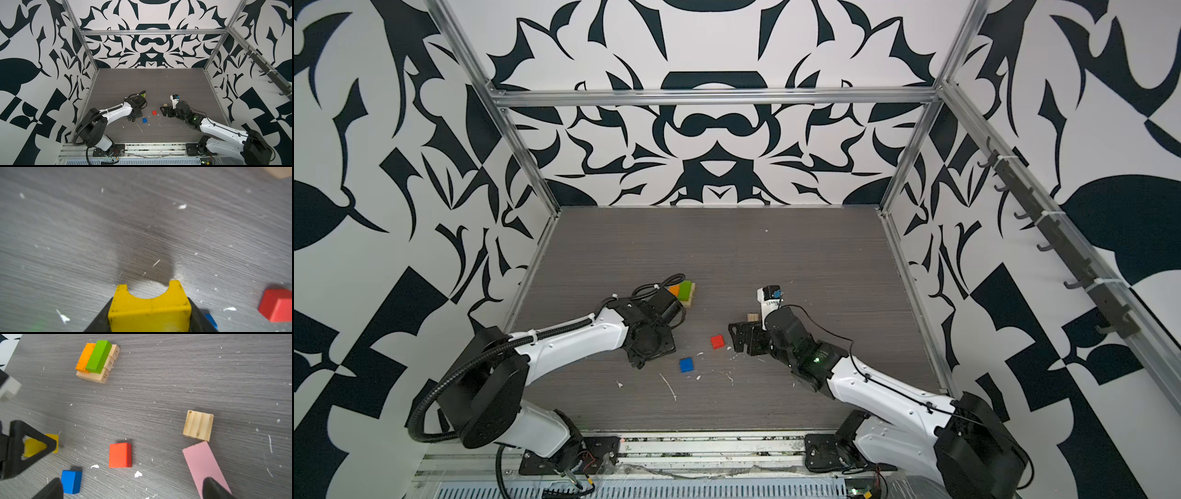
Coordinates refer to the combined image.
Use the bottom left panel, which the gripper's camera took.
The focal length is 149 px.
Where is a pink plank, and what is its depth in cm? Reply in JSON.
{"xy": [198, 460], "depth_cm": 16.3}
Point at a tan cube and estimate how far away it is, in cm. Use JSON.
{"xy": [198, 426], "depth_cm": 17.4}
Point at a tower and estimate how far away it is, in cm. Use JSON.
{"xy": [97, 360], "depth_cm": 27.3}
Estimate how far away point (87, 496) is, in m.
0.228
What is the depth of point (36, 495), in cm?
7.6
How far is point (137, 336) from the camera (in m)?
0.288
